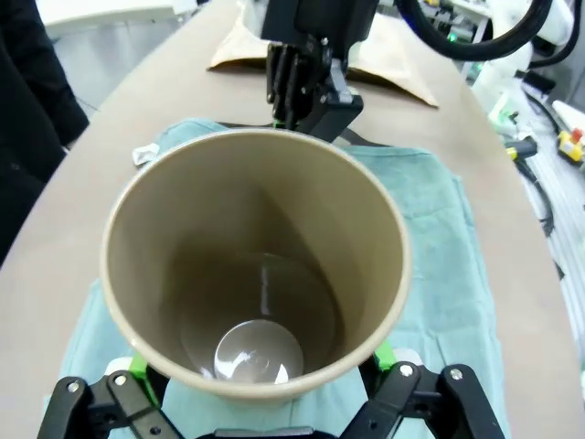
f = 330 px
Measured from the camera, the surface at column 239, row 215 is 14 centimetres away.
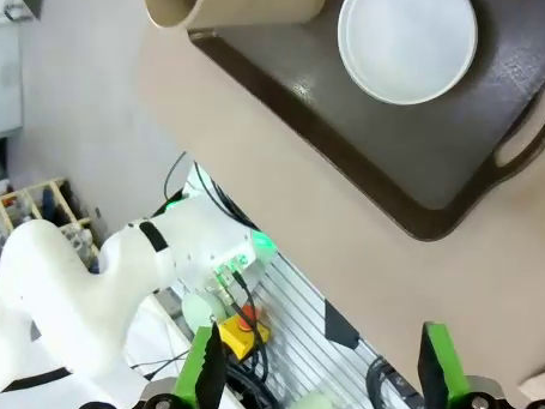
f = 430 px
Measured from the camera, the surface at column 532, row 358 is 35 centimetres away.
